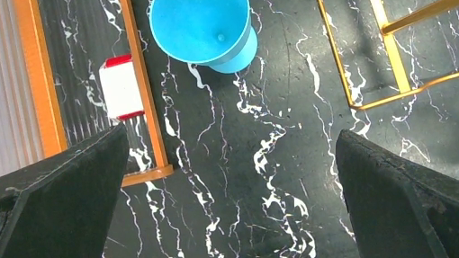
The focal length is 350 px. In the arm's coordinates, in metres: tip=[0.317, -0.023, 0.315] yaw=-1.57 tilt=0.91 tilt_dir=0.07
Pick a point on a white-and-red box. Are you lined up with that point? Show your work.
White-and-red box: at (121, 93)
Where the gripper would land if lowered straight down: (257, 115)
Gap right in the picture ≈ -0.173 m
Gap up in the picture ≈ 0.028 m
Picture right, in the arm's axes = (cos(yaw), sin(yaw)) = (cos(-1.57), sin(-1.57)) = (0.001, -1.000)
Picture up, in the arm's axes = (-sin(yaw), cos(yaw)) = (1.000, 0.001)
Move = gap right × picture right + gap up × picture up = -0.173 × (0.001, -1.000) + 0.028 × (1.000, 0.001) = (0.028, 0.173) m
Goal = tip + move = (0.317, -0.023) + (0.028, 0.173) = (0.345, 0.150) m
Distance to move = √(0.028² + 0.173²) = 0.175 m
Lined up (within 0.02 m)? 0.175 ≥ 0.02, so no
